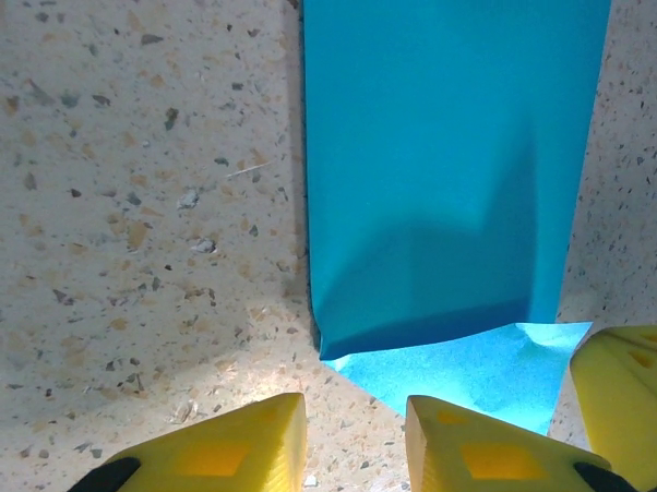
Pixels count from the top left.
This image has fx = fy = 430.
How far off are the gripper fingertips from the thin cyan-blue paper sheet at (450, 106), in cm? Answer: 8
